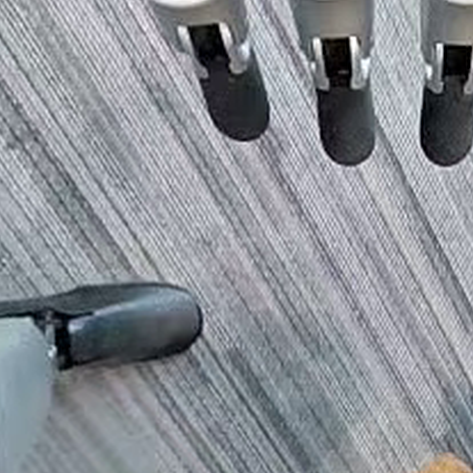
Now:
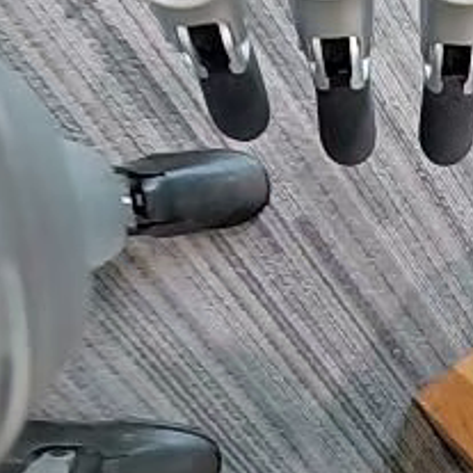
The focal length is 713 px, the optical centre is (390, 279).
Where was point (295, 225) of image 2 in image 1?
[226, 357]
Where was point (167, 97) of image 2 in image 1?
[106, 226]
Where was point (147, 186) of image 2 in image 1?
[73, 326]
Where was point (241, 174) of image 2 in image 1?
[171, 311]
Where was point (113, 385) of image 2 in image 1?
out of view
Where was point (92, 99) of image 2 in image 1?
[27, 225]
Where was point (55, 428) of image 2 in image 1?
out of view
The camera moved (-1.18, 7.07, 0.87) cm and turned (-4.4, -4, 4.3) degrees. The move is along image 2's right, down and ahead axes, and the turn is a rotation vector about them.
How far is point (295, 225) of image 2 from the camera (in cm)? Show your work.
Same point in image 1: (226, 357)
Lens distortion: small
Corrected for the turn = (226, 357) rotated by (4.4, 4, -4.3) degrees = (283, 311)
Disparity in y = 311 - 225 = 86 px
Pixels from centre = 311 - 279 = 32 px
Depth = (focal length * move down - pixels from centre * move ahead) / disparity = (713 * 7.07 - 32 * 0.87) / 86 = (5040.91 - 27.84) / 86 = 5013.07 / 86 = 58.3 cm
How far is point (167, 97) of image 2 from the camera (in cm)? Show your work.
Same point in image 1: (106, 226)
Lens distortion: small
Corrected for the turn = (106, 226) rotated by (4.4, 4, -4.3) degrees = (155, 192)
Disparity in y = 192 - 97 = 95 px
Pixels from centre = 192 - 279 = -87 px
Depth = (focal length * move down - pixels from centre * move ahead) / disparity = (713 * 7.07 - (-87) * 0.87) / 95 = (5040.91 - (-75.69)) / 95 = 5116.6 / 95 = 53.9 cm
